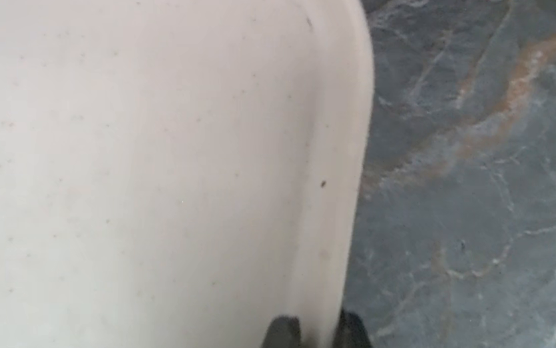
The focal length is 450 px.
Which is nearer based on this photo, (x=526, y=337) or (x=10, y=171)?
(x=10, y=171)

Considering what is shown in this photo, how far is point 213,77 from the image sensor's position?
0.10 m

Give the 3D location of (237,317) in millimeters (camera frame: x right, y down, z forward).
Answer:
(-9, 29, 111)

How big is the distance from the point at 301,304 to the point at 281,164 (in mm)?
30

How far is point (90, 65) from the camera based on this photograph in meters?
0.10

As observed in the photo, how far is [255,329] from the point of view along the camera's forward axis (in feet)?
0.36

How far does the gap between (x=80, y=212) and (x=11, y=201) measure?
1.4 centimetres

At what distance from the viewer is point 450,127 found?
11.6cm

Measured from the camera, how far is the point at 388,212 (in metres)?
0.12

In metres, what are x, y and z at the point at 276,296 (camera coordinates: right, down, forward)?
(0.000, 0.025, 0.111)

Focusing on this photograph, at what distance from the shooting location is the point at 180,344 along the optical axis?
110mm

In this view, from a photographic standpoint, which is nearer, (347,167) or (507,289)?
(347,167)

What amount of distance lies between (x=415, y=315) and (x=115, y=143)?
0.08 m

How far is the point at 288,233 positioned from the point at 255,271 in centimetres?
1.1

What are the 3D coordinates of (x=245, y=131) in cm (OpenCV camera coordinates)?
(-0.7, -1.0, 10.6)

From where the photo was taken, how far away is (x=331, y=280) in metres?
0.10

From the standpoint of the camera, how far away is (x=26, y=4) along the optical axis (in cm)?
10.0

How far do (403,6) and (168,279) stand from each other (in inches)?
3.35

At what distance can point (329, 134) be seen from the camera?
0.10m

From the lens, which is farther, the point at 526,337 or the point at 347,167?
the point at 526,337
